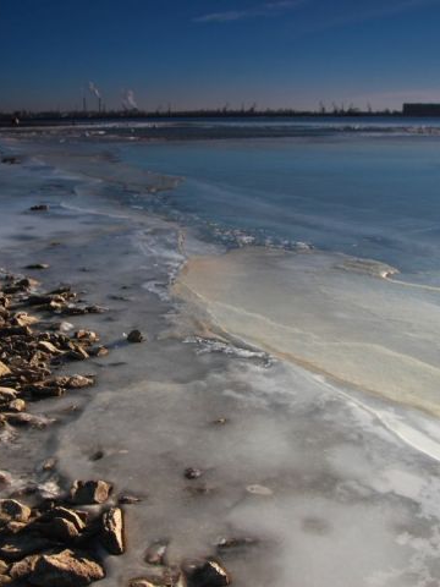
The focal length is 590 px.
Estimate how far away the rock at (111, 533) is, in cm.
243.6
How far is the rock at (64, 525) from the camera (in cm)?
247.5
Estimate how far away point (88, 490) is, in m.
2.730
